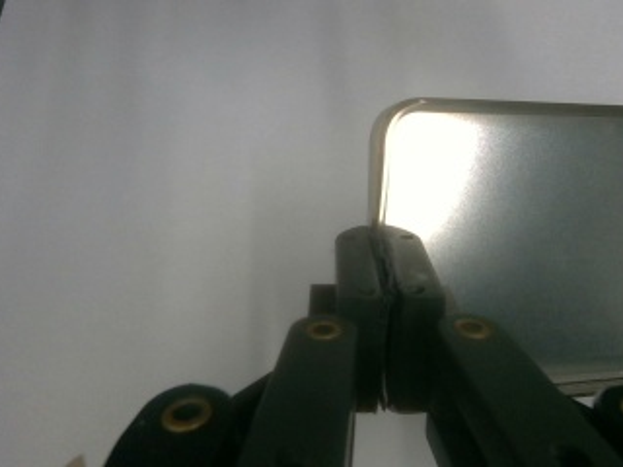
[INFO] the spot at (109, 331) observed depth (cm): 15.6
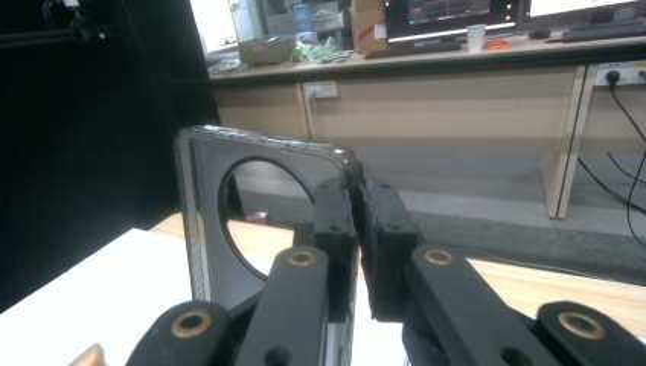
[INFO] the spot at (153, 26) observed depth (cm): 128.5
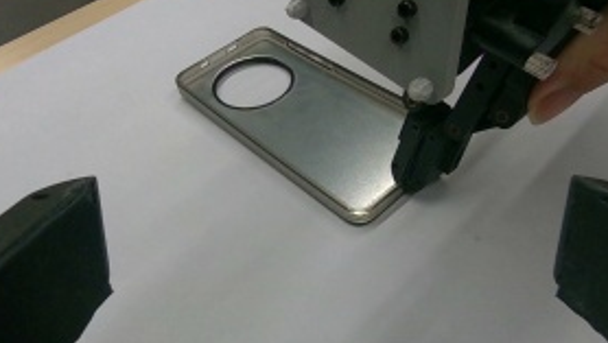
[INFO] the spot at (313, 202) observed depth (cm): 23.8
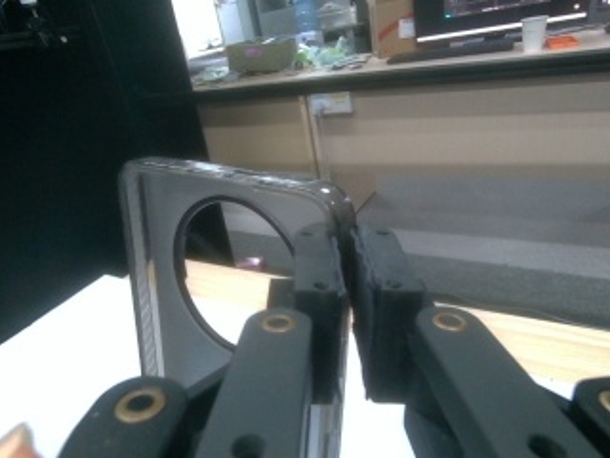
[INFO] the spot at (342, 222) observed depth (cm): 11.8
